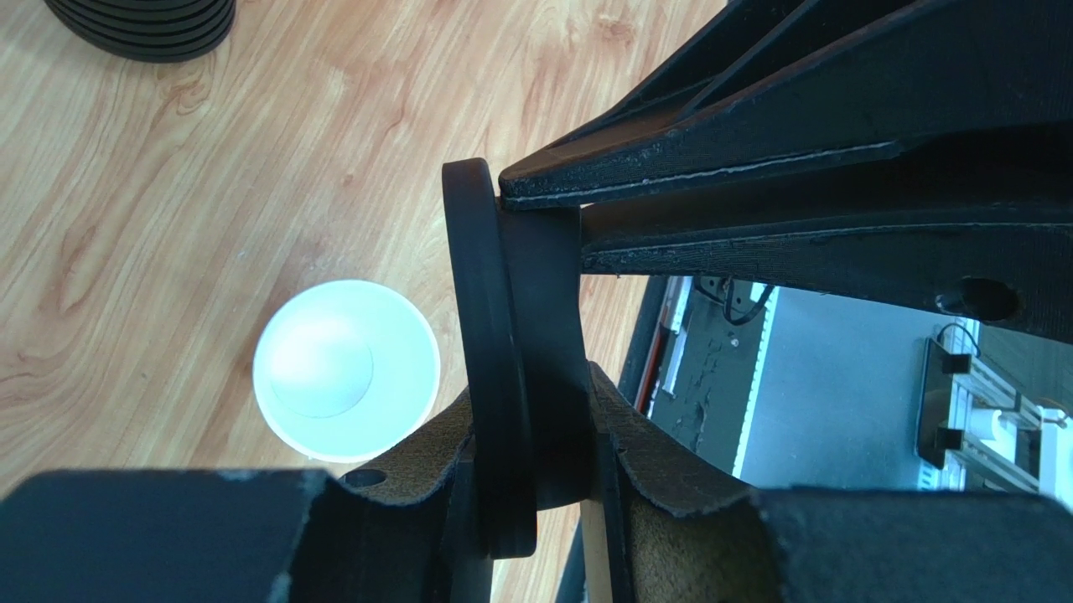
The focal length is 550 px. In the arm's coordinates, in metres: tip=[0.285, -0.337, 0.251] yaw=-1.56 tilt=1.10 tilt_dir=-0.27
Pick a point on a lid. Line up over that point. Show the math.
Lid: pixel (491, 377)
Where the gripper would land: (364, 382)
Error right in the image ≈ -0.038 m, after correcting for the viewing angle (in raw pixels, the point is right of the landing spot)
Error up in the image ≈ -0.003 m
Image right, in the arm's axes = (cos(yaw), sin(yaw)) = (cos(-1.56), sin(-1.56)) = (0.011, -1.000)
Image up, in the arm's axes = (-sin(yaw), cos(yaw)) = (1.000, 0.011)
Move = error right × image right + error up × image up = -0.038 × (0.011, -1.000) + (-0.003) × (1.000, 0.011) = (-0.003, 0.038) m
New position = tip + move = (0.285, -0.337) + (-0.003, 0.038) = (0.282, -0.299) m
Distance to move = √((-0.003)² + 0.038²) = 0.038 m
Lined up before the move (within 0.02 m)? 0.038 ≥ 0.02, so no
